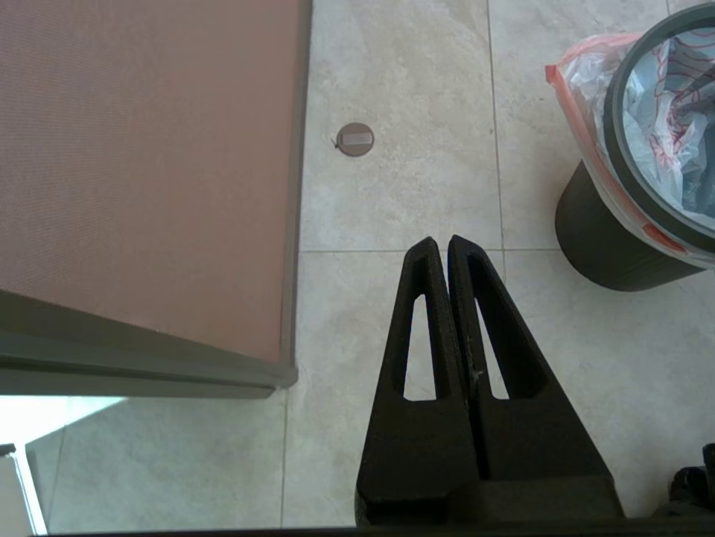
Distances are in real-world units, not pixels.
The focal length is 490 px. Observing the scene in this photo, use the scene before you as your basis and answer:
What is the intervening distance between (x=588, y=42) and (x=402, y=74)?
14.14 inches

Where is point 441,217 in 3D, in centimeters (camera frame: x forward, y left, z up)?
(71.8, -12.7, 7.7)

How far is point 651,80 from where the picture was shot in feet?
1.483

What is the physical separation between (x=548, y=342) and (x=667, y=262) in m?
0.207

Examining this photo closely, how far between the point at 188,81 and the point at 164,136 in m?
0.067

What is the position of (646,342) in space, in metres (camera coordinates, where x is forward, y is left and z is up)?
(0.634, -0.404, -0.104)

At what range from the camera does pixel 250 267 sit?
0.539 metres

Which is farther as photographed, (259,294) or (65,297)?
(259,294)

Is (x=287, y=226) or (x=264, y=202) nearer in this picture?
(x=264, y=202)

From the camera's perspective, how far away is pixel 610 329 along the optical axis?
25.37 inches

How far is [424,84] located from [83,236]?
65.3 cm

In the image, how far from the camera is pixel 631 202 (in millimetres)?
416

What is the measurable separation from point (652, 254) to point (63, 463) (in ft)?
2.647

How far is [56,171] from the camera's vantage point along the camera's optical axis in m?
0.247

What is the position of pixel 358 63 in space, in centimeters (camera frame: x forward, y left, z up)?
(81.9, -0.3, 34.5)

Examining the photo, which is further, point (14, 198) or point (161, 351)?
point (161, 351)

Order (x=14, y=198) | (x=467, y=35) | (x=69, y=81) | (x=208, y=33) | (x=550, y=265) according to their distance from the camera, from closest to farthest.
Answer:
(x=14, y=198) < (x=69, y=81) < (x=208, y=33) < (x=550, y=265) < (x=467, y=35)

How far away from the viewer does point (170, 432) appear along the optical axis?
2.250 ft

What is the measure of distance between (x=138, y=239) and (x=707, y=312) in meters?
0.713

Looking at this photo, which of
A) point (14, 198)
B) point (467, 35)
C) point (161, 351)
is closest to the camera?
point (14, 198)

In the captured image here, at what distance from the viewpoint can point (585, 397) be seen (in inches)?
24.62

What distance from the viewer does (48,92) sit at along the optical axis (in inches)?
9.54

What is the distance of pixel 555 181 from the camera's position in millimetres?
715
